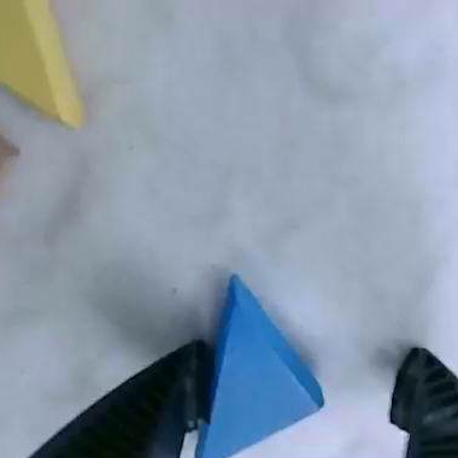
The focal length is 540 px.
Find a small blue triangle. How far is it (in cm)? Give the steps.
Location: (253, 375)
Endpoints: (213, 373), (322, 391)
Size in the image = √((322 - 213)² + (391 - 373)²) = 110 px
Actual size ≈ 2.4 cm
Distance from the camera = focal length · actual size / size in the image = 540 · 2.4 / 110 = 11.8 cm
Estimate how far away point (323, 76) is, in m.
0.095
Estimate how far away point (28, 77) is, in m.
0.087
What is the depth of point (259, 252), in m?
0.108
